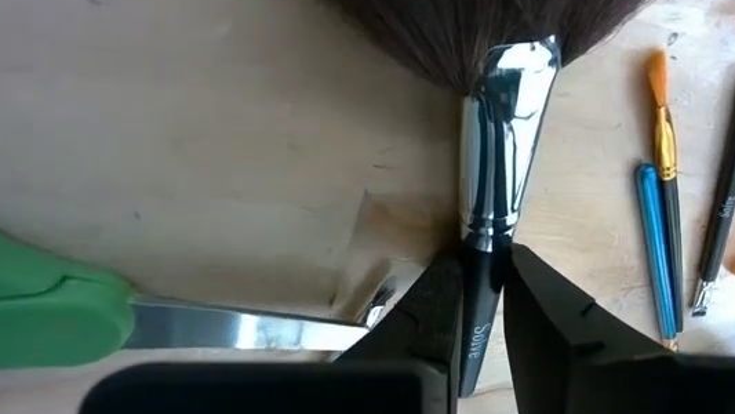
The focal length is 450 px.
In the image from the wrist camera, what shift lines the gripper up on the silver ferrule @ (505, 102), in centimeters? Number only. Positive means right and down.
[0.3, -4.2]
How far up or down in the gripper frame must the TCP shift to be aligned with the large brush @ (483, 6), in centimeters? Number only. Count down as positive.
-5.8
